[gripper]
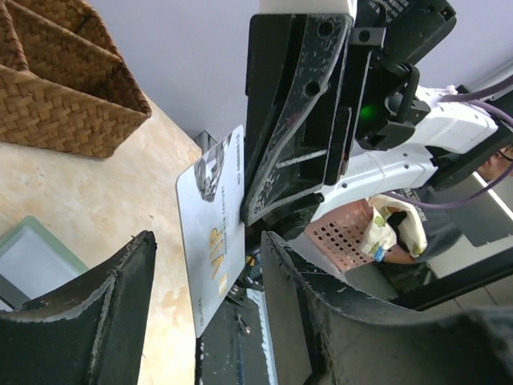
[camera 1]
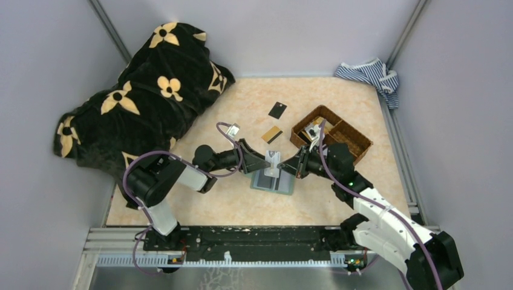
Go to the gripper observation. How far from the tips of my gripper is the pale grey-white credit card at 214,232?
The gap from the gripper tips to the pale grey-white credit card at 214,232 is around 0.005 meters.
